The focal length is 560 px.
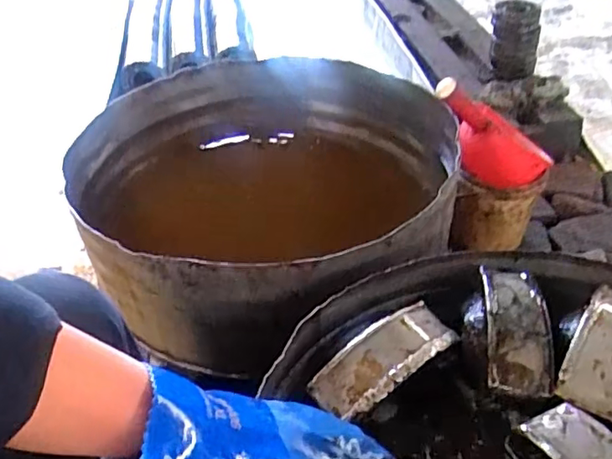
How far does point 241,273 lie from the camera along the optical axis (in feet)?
2.056

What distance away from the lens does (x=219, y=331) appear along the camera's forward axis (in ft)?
2.221

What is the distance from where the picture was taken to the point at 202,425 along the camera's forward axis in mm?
362

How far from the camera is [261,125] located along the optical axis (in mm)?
1047

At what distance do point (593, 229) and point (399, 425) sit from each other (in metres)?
0.783

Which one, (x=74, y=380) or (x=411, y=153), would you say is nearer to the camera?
(x=74, y=380)

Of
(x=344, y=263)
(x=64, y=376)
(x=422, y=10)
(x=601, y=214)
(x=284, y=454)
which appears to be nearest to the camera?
(x=64, y=376)

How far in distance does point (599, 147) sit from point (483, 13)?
3.115 ft

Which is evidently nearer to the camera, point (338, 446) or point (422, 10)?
point (338, 446)

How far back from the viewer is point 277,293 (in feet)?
2.111

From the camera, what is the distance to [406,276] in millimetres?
621

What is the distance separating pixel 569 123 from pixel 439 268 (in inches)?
31.84

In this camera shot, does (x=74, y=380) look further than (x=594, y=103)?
No

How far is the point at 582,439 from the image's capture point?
468 millimetres

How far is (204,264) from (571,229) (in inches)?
31.94

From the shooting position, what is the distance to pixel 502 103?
1.307 metres

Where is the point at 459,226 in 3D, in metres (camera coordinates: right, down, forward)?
(0.276, -0.006, 1.020)

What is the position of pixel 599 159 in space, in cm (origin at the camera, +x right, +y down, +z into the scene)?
(68.4, -16.2, 131.6)

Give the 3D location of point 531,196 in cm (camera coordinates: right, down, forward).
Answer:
(38.8, -5.6, 97.1)

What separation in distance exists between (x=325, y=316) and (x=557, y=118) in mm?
923

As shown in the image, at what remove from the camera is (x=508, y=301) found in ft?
1.847

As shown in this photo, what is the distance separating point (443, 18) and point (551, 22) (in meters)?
0.406

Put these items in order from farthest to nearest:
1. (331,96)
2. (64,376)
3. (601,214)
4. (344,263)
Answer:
(601,214)
(331,96)
(344,263)
(64,376)
